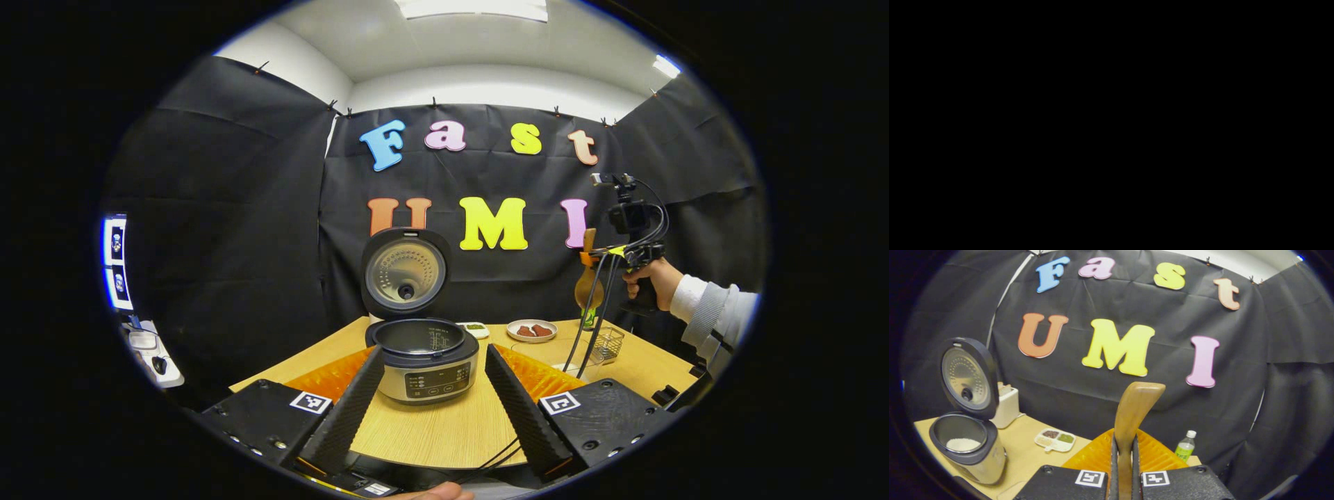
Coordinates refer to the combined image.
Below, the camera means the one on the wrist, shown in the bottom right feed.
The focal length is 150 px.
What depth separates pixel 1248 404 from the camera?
0.58m

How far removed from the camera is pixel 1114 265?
29.43 inches

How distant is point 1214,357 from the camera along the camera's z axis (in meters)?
0.65

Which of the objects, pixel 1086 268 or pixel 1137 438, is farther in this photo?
pixel 1086 268

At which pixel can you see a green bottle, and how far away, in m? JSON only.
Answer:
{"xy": [1184, 447], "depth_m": 0.416}

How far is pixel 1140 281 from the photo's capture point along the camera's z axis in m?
0.73

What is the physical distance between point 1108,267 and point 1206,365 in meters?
0.92

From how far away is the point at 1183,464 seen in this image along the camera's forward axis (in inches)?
2.83

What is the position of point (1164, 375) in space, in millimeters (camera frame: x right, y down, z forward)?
(269, 2, 720)

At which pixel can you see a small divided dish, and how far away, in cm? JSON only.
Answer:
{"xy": [1054, 440], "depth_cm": 55.6}

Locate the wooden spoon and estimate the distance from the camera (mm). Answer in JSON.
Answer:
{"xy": [1136, 408], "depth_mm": 107}

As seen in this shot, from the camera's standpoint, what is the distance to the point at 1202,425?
25.98 inches

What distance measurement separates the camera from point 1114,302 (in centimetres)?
76.6

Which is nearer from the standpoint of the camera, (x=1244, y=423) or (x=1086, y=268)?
(x=1244, y=423)

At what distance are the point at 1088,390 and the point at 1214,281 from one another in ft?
3.74

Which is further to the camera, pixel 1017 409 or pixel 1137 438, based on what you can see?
pixel 1017 409

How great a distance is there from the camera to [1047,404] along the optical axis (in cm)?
79.1

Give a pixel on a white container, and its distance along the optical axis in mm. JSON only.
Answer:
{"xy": [1007, 406], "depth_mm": 550}

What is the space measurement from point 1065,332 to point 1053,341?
8.9 centimetres

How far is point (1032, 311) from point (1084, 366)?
1.770 ft

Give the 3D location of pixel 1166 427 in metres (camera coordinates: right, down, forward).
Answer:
(0.283, 0.319, 0.712)
